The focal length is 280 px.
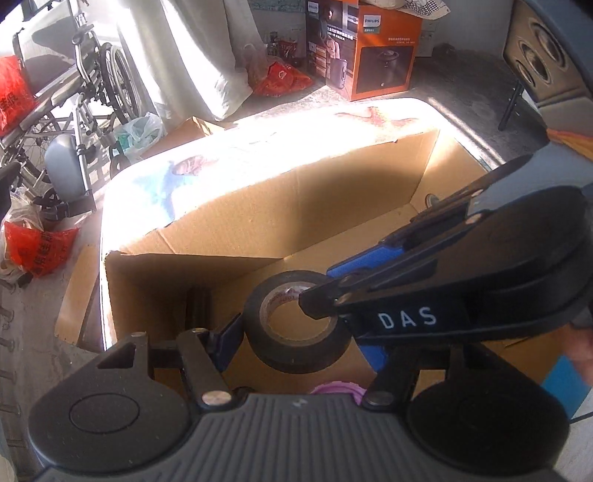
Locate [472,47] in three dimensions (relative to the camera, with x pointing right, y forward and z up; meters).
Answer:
(1.792, 1.817, 2.118)

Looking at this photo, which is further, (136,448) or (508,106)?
(508,106)

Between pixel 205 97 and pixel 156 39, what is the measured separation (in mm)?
364

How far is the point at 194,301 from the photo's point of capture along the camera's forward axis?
24.0 cm

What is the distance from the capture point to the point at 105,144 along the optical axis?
850 mm

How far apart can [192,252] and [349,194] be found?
14.1 centimetres

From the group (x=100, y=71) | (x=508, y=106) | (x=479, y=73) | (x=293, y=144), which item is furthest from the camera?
(x=479, y=73)

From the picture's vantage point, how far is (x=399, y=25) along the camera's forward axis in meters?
0.91

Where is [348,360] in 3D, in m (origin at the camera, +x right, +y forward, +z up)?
(0.044, 0.232, -0.096)

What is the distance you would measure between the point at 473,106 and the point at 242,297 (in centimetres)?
184.4

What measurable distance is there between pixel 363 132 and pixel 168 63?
3.113ft

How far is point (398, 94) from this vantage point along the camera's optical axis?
4.327 feet

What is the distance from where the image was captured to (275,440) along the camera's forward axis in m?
0.04

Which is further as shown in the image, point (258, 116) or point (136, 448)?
point (258, 116)

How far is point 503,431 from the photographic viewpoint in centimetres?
3.8

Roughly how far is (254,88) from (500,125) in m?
1.43

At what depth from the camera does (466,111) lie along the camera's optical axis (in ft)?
4.19

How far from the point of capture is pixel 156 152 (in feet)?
3.27

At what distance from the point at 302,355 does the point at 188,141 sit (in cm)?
116.5

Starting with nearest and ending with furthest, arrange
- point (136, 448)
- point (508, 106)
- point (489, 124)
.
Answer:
point (136, 448) → point (508, 106) → point (489, 124)

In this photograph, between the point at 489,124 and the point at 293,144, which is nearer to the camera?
the point at 293,144

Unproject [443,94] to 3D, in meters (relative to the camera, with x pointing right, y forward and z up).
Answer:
(0.916, 1.361, 1.003)

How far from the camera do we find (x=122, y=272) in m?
0.17
